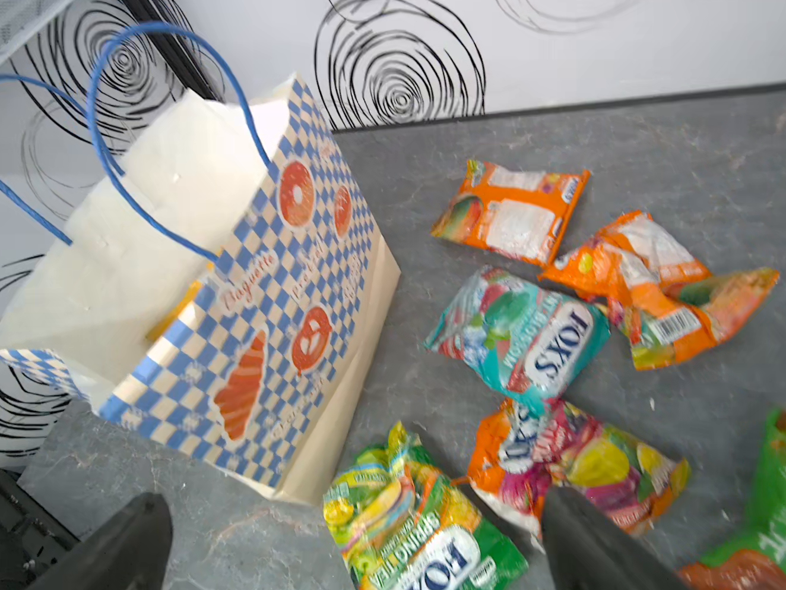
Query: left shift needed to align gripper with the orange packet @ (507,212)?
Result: no
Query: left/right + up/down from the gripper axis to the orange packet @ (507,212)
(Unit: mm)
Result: right: 187mm, then down: 58mm
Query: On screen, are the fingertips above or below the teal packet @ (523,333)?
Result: below
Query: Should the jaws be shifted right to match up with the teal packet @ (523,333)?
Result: yes
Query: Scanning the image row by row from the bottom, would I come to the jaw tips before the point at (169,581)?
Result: no
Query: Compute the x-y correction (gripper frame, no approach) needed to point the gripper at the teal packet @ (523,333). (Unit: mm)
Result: right: 163mm, then down: 124mm
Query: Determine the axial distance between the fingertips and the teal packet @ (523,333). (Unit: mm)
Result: 251mm
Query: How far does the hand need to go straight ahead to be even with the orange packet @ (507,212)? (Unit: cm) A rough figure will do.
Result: 39cm
